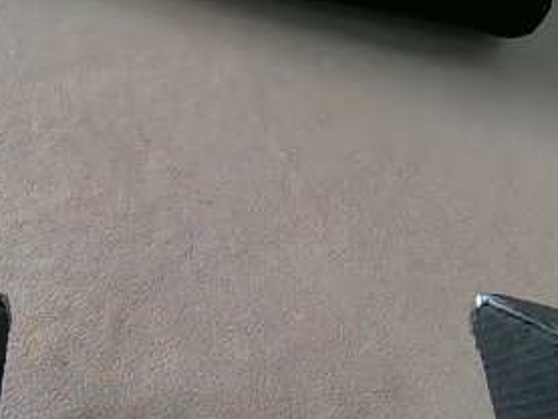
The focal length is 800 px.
[request] what depth is the spot at pixel x=33, y=115 at
Roughly is fine. Reply in plain English.
[reply] 6 inches.
[request] what depth is the spot at pixel x=474, y=224 at
Roughly is fine. Reply in plain English.
[reply] 6 inches.
[request] what depth is the spot at pixel x=367, y=363 at
Roughly is fine. Reply in plain English.
[reply] 5 inches.
